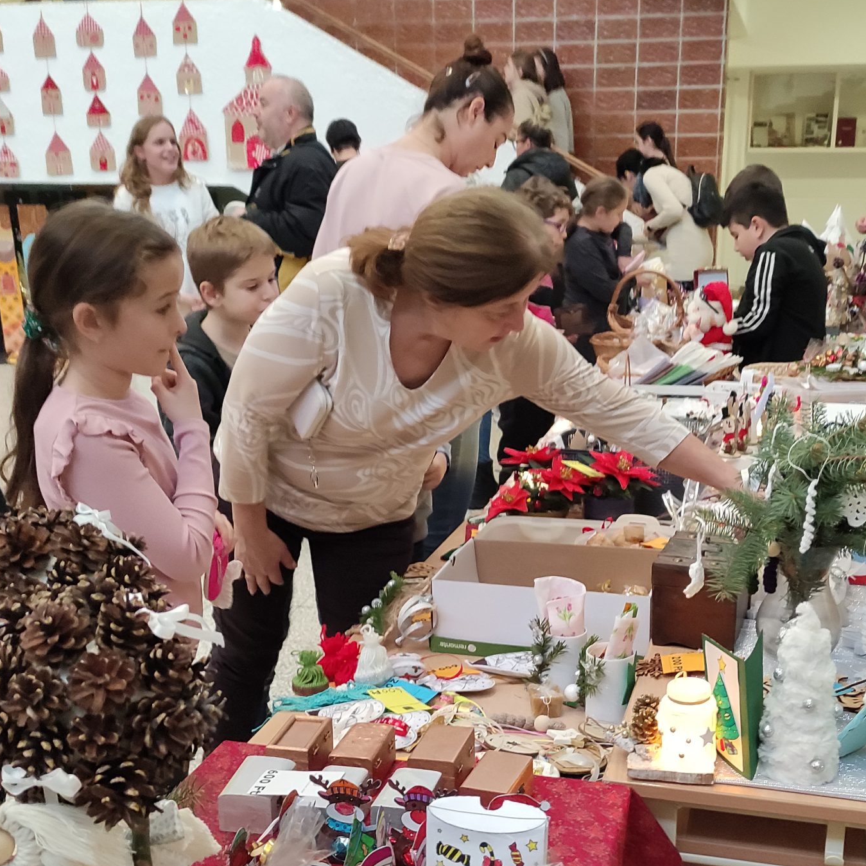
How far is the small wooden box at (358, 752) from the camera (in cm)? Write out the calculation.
Edges: (330, 753), (395, 753)
Physical size ≈ 8.2 cm
Size in the image = 395 − 330 = 65 px
Focal length ≈ 1070 px
Distance = focal length × physical size / size in the image = 1070 × 8.2 / 65 = 135.0 cm
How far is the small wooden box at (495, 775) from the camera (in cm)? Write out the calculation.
Edges: (460, 785), (530, 784)
Physical size ≈ 8.5 cm
Size in the image = √((530 − 460)² + (785 − 784)²) = 70 px
Distance = focal length × physical size / size in the image = 1070 × 8.5 / 70 = 129.9 cm
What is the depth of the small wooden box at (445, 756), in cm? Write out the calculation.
Edges: (473, 729), (441, 785)
Physical size ≈ 8.0 cm
Size in the image = √((473 − 441)² + (785 − 729)²) = 64 px
Distance = focal length × physical size / size in the image = 1070 × 8.0 / 64 = 133.8 cm
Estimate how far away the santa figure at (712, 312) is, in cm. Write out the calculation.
Edges: (719, 280), (717, 349)
Physical size ≈ 30.6 cm
Size in the image = √((719 − 717)² + (349 − 280)²) = 69 px
Distance = focal length × physical size / size in the image = 1070 × 30.6 / 69 = 474.5 cm
